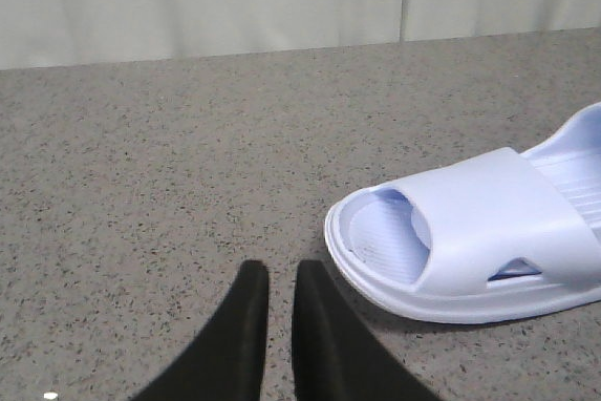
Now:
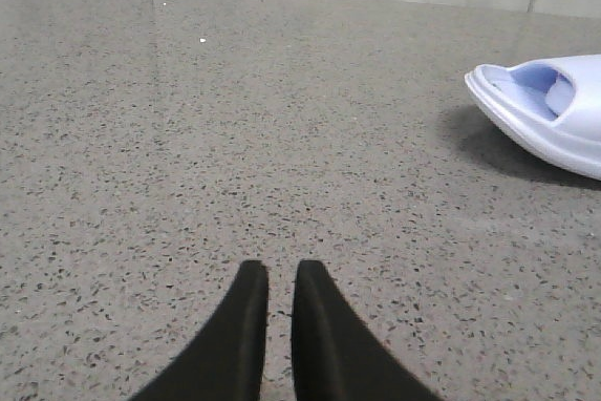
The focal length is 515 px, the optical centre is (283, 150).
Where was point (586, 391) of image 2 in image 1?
out of view
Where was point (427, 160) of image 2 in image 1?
hidden
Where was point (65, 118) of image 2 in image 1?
out of view
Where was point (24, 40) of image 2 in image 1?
out of view
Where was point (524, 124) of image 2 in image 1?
[387, 288]
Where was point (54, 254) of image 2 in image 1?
out of view
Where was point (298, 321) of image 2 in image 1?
on the gripper
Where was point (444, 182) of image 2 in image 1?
hidden
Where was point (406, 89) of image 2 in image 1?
[278, 206]
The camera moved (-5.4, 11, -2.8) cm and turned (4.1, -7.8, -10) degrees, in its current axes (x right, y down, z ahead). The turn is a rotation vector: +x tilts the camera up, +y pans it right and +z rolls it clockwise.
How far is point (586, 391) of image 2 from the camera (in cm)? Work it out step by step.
Same point in image 1: out of view, so can't triangulate
Depth by eye ≈ 17.1 cm
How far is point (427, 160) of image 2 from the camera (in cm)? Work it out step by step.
Same point in image 1: hidden, so can't triangulate
Depth by eye ≈ 29.0 cm
